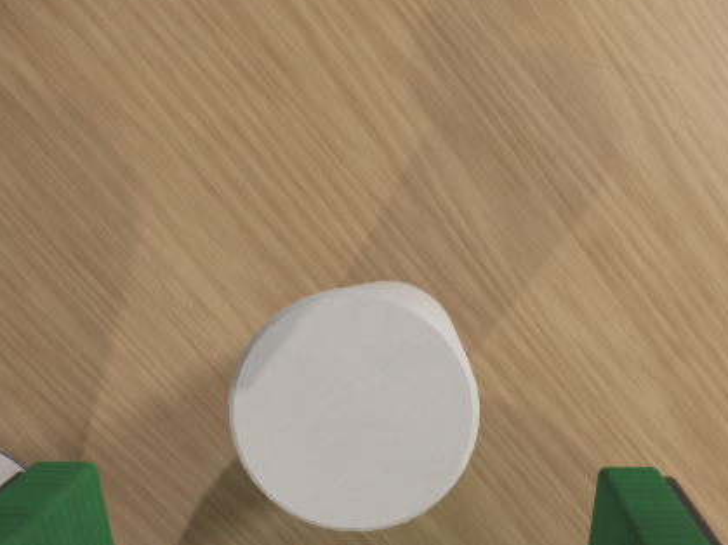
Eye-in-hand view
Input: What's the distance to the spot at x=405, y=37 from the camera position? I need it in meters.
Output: about 0.185 meters
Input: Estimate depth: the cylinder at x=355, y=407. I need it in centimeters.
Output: about 10.3 centimeters
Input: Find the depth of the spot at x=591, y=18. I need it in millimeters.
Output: about 178 millimeters
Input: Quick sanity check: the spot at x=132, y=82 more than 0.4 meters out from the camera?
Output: nope
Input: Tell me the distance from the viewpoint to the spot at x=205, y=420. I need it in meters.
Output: about 0.193 meters
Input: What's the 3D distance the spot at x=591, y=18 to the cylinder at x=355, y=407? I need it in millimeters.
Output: about 147 millimeters
